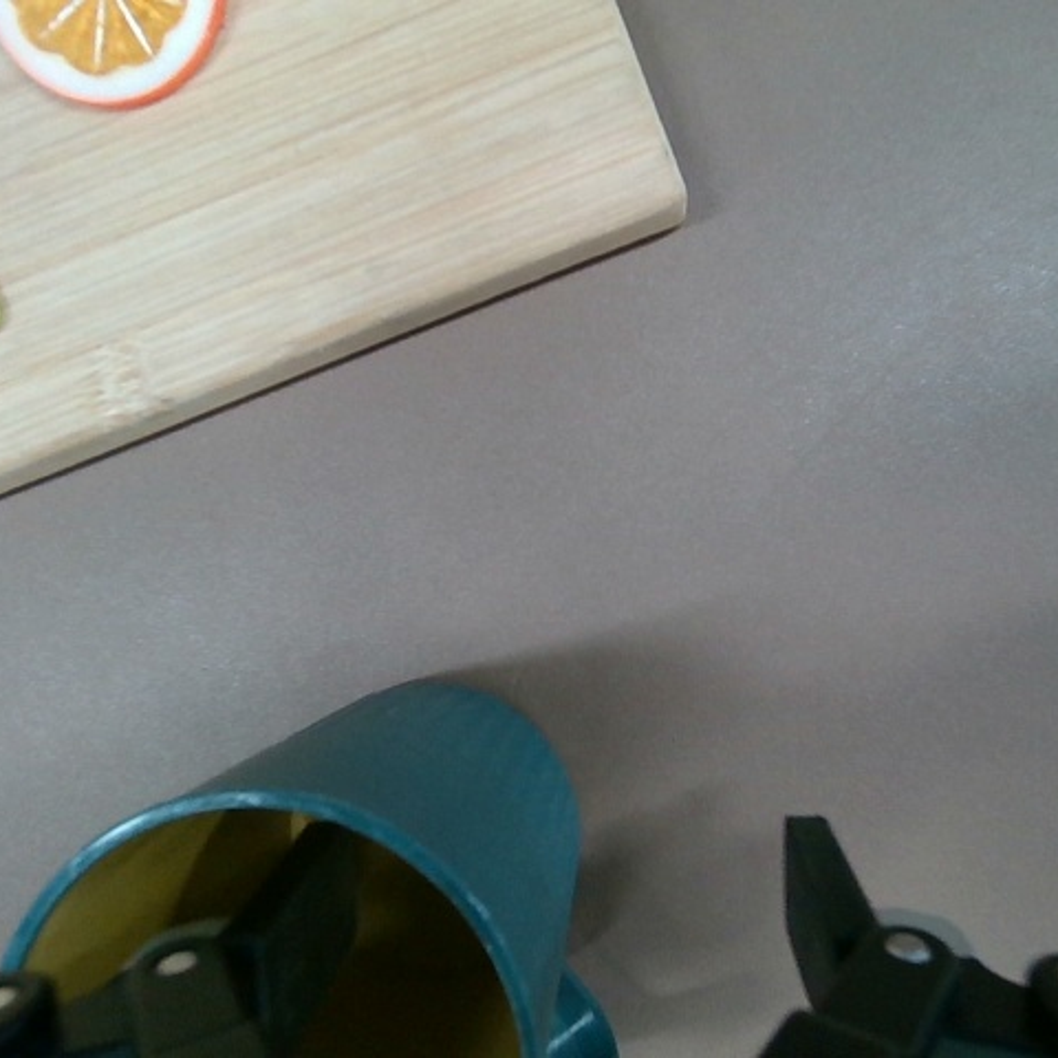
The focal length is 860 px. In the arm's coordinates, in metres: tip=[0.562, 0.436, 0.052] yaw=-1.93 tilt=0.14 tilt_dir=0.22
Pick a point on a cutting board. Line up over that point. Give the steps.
Cutting board: pixel (371, 166)
Going straight down, the gripper lands at: (568, 843)
Error right in the picture: about -0.049 m
Error up in the picture: about 0.146 m
Picture right, in the arm's axes = (cos(yaw), sin(yaw)) = (cos(-1.93), sin(-1.93)) = (-0.352, -0.936)
Picture up, in the arm's axes = (-sin(yaw), cos(yaw)) = (0.936, -0.352)
Move = error right * picture right + error up * picture up = -0.049 * (-0.352, -0.936) + 0.146 * (0.936, -0.352) = (0.154, -0.006) m
Goal = tip + move = (0.562, 0.436) + (0.154, -0.006) = (0.716, 0.430) m
Length of the move = sqrt(0.154^2 + (-0.006)^2) = 0.154 m
Lined up before moving (within 0.02 m)? 0.154 >= 0.02, so no
